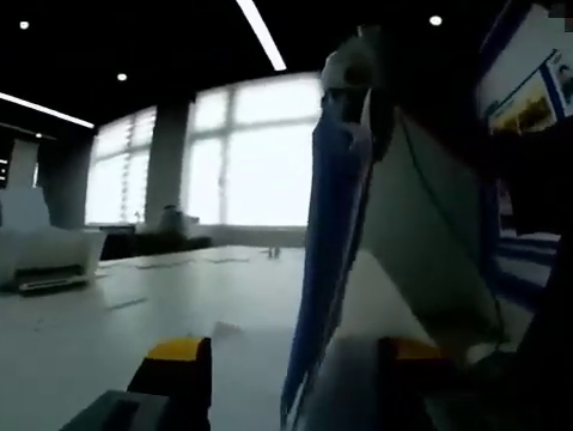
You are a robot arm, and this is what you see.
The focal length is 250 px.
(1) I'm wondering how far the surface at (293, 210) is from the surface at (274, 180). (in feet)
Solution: 1.3 ft
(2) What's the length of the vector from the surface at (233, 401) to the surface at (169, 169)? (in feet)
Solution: 10.7 ft
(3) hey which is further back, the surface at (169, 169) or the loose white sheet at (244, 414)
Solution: the surface at (169, 169)
